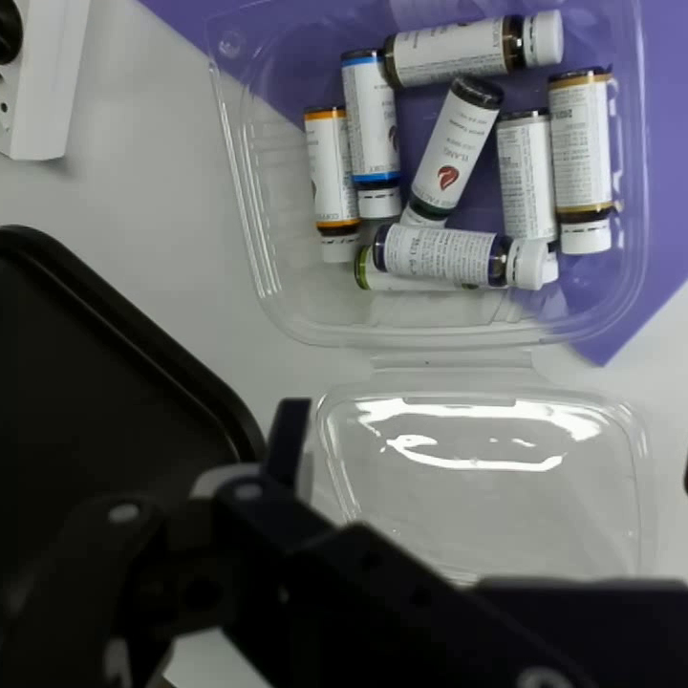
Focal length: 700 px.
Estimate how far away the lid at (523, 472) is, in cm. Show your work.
Real size ≈ 18.3 cm
Edge pixels: (333, 480), (644, 467)
Size in the image = √((644 − 333)² + (480 − 467)²) = 311 px
Depth = focal length × real size / size in the image = 700 × 18.3 / 311 = 41.2 cm
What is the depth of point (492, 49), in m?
0.304
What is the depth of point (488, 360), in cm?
37.5
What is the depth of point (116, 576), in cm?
9.4
